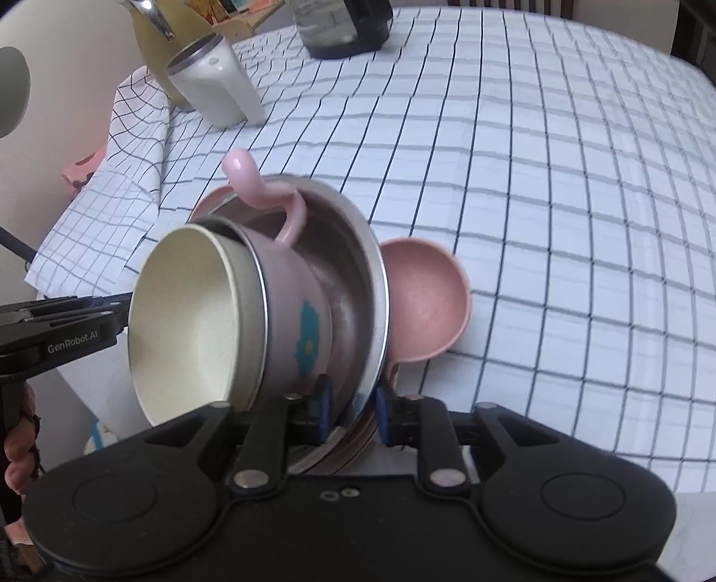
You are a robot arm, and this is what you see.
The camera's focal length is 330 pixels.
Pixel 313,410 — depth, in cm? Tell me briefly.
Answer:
From the lens, pixel 313,410 is about 9.8 centimeters away.
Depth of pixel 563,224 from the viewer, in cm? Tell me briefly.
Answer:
The distance between the lens and pixel 563,224 is 23.0 centimeters.
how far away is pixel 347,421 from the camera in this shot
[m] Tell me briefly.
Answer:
Pixel 347,421 has a depth from the camera of 0.131 meters.
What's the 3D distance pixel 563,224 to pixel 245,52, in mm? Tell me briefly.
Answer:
Measured in 3D, the distance from pixel 563,224 to pixel 245,52 is 674 millimeters.
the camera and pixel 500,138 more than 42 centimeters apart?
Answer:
No
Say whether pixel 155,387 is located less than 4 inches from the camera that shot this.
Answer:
No
